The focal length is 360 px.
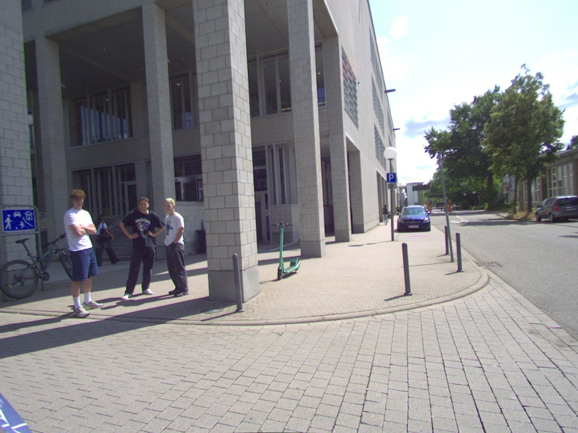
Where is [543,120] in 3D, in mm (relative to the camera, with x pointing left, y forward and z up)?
(-18557, 26945, 6805)

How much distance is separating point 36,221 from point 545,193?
40.9 metres

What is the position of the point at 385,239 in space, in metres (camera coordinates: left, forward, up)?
(-4.33, 16.39, -0.99)

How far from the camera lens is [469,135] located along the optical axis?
5690cm

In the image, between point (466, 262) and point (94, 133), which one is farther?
point (94, 133)

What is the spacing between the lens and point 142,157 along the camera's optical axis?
63.4ft

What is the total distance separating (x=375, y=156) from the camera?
33318mm

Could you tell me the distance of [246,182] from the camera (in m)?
6.07

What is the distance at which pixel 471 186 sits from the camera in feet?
254

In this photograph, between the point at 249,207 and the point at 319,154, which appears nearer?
the point at 249,207

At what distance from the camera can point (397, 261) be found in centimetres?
968

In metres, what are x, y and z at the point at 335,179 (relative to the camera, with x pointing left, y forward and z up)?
(-2.05, 16.07, 1.59)

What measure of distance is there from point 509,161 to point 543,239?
61.5 feet

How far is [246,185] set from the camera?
6.03 meters

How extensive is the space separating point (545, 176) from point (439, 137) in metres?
23.8

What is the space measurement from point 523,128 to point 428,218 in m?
12.9

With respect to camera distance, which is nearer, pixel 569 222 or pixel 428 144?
pixel 569 222

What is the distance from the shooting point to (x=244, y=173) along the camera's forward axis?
5.96m

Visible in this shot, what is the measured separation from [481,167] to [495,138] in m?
30.9

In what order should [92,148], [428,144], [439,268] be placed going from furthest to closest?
[428,144] → [92,148] → [439,268]

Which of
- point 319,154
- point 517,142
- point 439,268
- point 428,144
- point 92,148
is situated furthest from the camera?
point 428,144

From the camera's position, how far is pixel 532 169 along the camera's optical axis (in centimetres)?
2931

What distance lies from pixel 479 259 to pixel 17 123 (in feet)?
38.8
